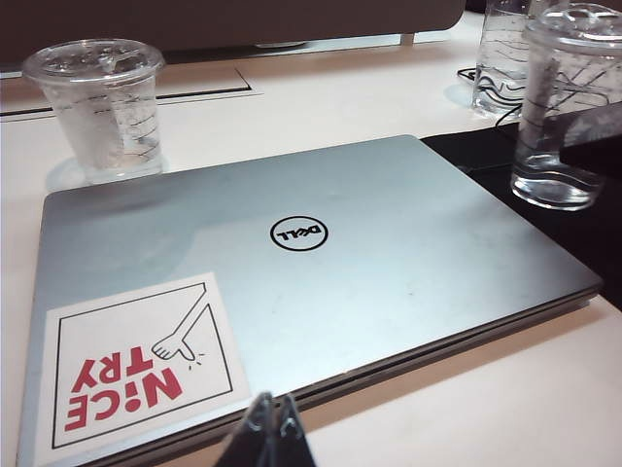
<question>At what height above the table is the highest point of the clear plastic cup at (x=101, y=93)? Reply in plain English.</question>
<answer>It reaches 10.9 centimetres.</answer>
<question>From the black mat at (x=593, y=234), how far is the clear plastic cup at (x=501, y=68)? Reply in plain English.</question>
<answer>I get 24.6 centimetres.</answer>
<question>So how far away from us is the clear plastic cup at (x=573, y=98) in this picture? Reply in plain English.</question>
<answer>Roughly 29.9 centimetres from the viewpoint.</answer>
